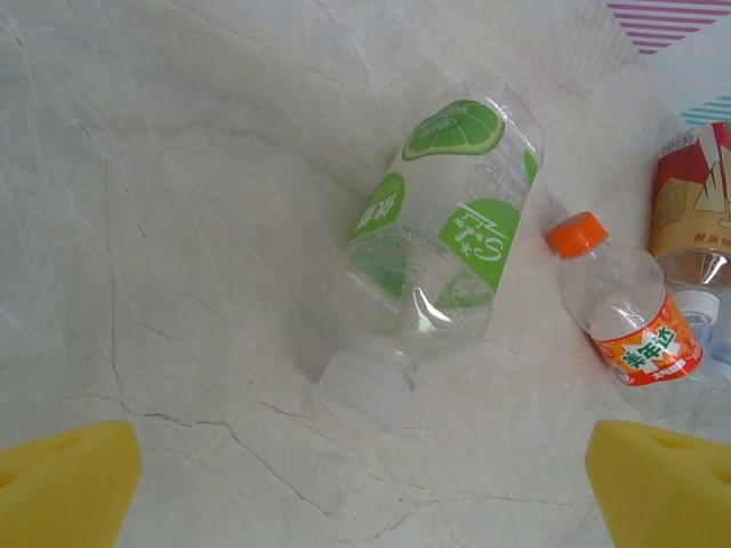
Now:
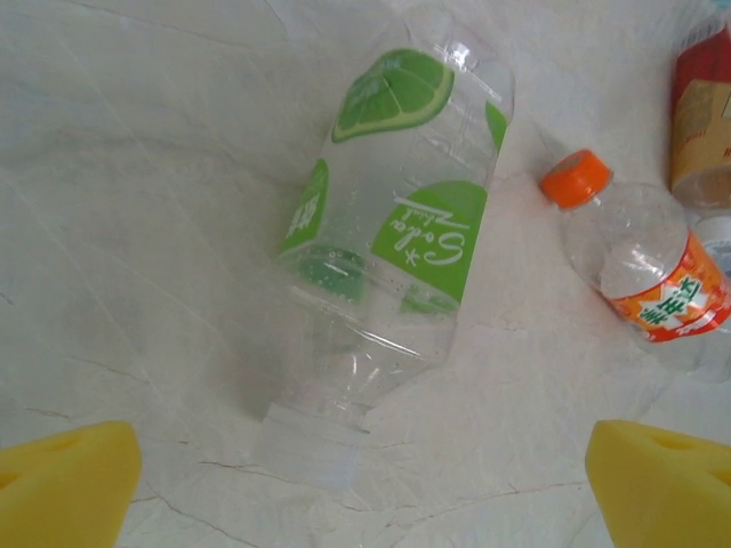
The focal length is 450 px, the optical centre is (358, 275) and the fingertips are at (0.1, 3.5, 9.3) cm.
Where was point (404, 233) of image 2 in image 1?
[462, 229]
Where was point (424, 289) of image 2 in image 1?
[470, 276]
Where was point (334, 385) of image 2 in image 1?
[394, 337]
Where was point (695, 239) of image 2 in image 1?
[671, 298]
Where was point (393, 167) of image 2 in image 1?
[458, 180]
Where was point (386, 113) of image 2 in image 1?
[455, 142]
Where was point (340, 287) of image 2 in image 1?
[412, 259]
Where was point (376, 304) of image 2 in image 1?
[436, 278]
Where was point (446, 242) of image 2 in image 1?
[490, 244]
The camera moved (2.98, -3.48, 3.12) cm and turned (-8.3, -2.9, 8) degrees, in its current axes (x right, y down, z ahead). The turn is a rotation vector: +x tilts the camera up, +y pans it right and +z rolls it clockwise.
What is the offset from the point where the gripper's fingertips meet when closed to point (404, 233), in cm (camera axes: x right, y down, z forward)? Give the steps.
In image 1: (462, 229)
Lens distortion: small
Corrected for the turn = (462, 229) rotated by (8.3, 2.9, -8) degrees = (477, 144)
Disparity in y = 144 − 233 = -89 px
Pixels from centre = 144 − 275 = -131 px
Depth = (focal length × move down − pixels from centre × move ahead) ÷ disparity = (450 × (-3.48) − (-131) × 3.12) ÷ (-89) = (-1566 − (-408.72)) ÷ (-89) = -1157.28 ÷ (-89) = 13.0 cm
Right of the camera = (x − centre x) × depth ÷ focal length = (404 − 358) × 13.0 ÷ 450 = 1.3 cm
Down from the camera = (y − centre y) × depth ÷ focal length = (233 − 275) × 13.0 ÷ 450 = -1.2 cm
From the fingertips = (right, down, depth) − fingertips = (1.3, -1.2, 13.0) − (0.1, 3.5, 9.3) = (1.2, -4.7, 3.7) cm
Is that point where the fingertips would close? no
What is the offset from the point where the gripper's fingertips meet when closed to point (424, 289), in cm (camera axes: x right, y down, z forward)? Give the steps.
In image 1: (470, 276)
Lens distortion: small
Corrected for the turn = (470, 276) rotated by (8.3, 2.9, -8) degrees = (490, 192)
Disparity in y = 192 − 289 = -97 px
Pixels from centre = 192 − 275 = -83 px
Depth = (focal length × move down − pixels from centre × move ahead) ÷ disparity = (450 × (-3.48) − (-83) × 3.12) ÷ (-97) = (-1566 − (-258.96)) ÷ (-97) = -1307.04 ÷ (-97) = 13.5 cm
Right of the camera = (x − centre x) × depth ÷ focal length = (424 − 358) × 13.5 ÷ 450 = 2.0 cm
Down from the camera = (y − centre y) × depth ÷ focal length = (289 − 275) × 13.5 ÷ 450 = 0.4 cm
From the fingertips = (right, down, depth) − fingertips = (2.0, 0.4, 13.5) − (0.1, 3.5, 9.3) = (1.9, -3.1, 4.2) cm
Is that point where the fingertips would close? no
